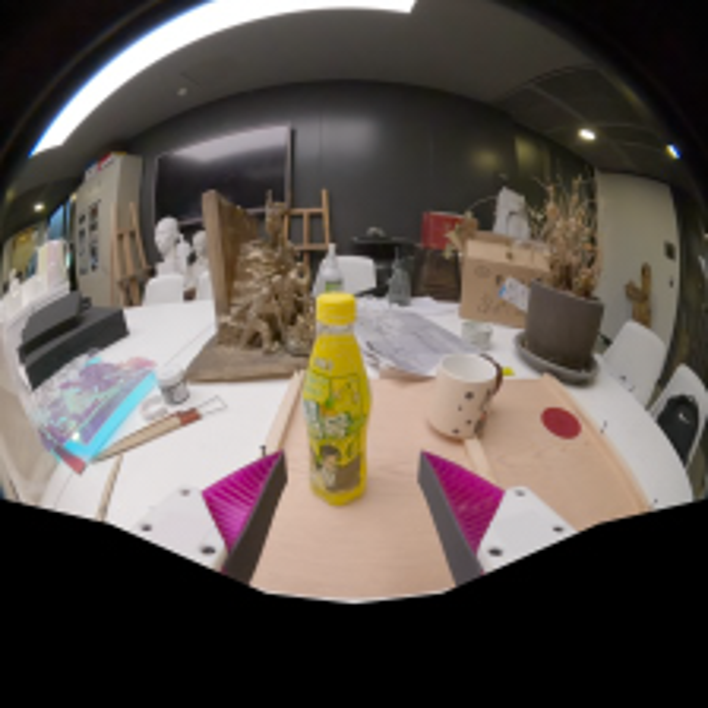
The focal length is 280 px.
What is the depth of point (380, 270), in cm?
195.2
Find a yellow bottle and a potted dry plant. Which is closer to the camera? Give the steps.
Yellow bottle: pixel (336, 393), depth ≈ 22.0 cm
Potted dry plant: pixel (564, 314), depth ≈ 47.6 cm
Compare the depths: 22.0 < 47.6
Closer: yellow bottle
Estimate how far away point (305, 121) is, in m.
1.823
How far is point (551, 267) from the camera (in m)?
0.516
